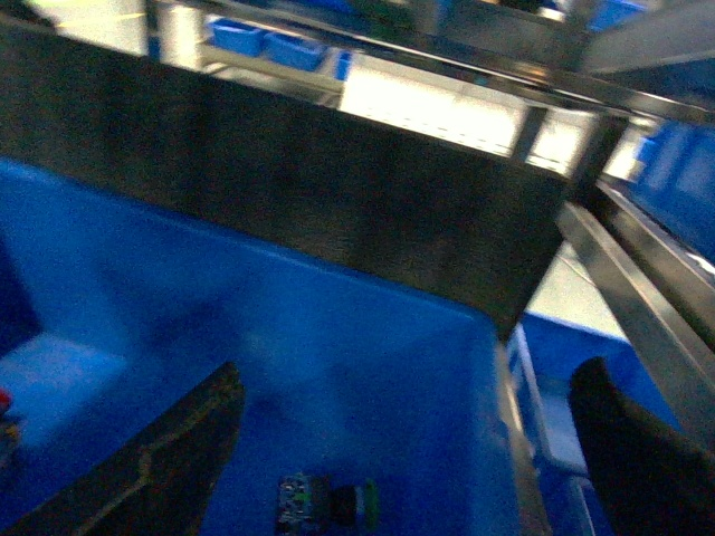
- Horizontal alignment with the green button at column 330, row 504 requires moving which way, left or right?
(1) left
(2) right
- (1)
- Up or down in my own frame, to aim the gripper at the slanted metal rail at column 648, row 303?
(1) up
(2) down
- (2)
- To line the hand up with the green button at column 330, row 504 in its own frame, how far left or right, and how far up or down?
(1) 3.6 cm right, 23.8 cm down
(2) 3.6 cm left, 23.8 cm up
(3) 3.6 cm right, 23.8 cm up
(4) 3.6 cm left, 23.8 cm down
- (4)
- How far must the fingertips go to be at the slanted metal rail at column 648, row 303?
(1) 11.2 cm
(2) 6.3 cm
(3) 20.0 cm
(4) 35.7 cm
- (4)
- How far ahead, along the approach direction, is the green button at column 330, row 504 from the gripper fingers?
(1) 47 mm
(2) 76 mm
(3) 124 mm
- (3)
